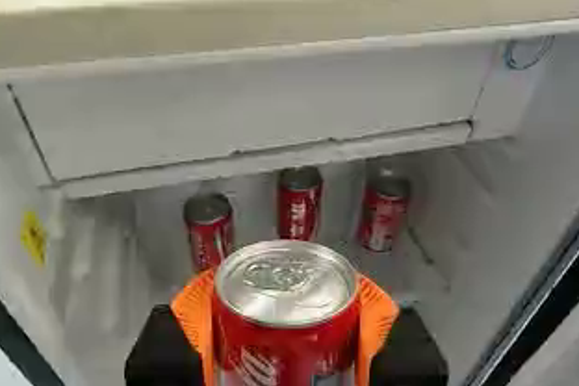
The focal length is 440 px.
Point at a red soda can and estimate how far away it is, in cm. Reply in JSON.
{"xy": [208, 210], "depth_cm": 51.5}
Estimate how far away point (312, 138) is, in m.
0.34
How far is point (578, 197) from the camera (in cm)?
35.2
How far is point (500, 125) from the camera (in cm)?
39.3
